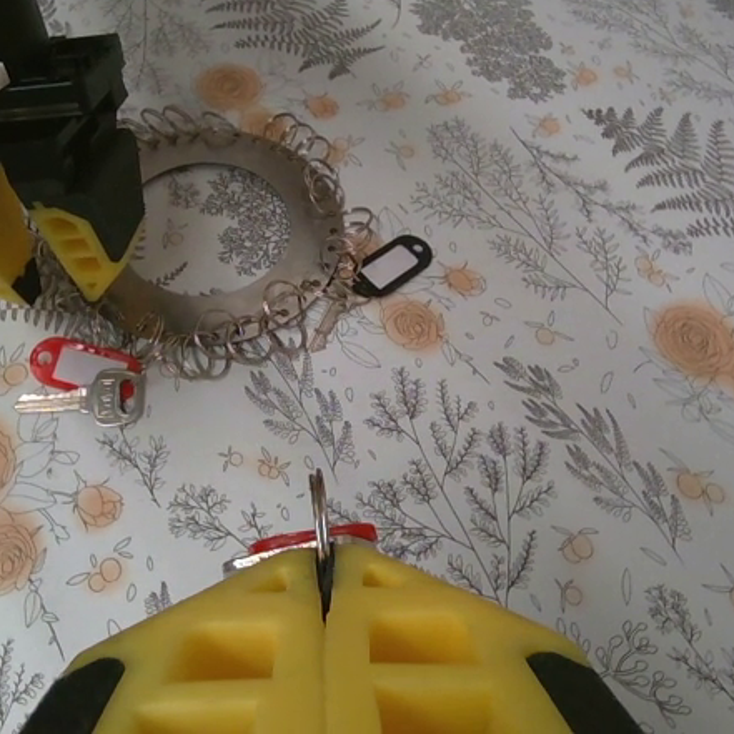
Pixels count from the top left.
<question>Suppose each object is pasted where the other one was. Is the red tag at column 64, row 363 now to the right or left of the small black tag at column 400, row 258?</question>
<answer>right</answer>
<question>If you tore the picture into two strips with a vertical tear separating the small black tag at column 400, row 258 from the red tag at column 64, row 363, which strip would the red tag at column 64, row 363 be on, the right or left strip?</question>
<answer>left</answer>
